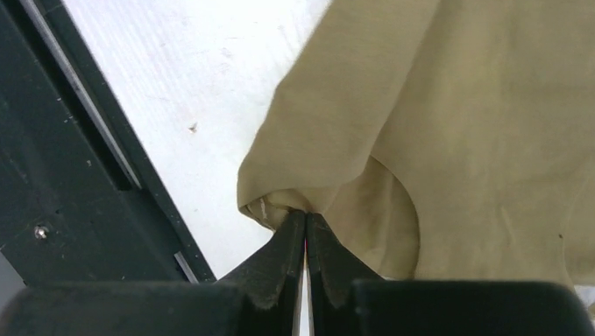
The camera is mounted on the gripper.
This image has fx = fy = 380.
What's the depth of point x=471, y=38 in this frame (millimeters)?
175 mm
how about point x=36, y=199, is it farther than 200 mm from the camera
yep
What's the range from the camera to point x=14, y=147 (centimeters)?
25.4 cm
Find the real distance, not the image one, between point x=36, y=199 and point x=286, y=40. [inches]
8.2 in
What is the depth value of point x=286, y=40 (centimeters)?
19.3 cm
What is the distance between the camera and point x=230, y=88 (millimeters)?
209 mm
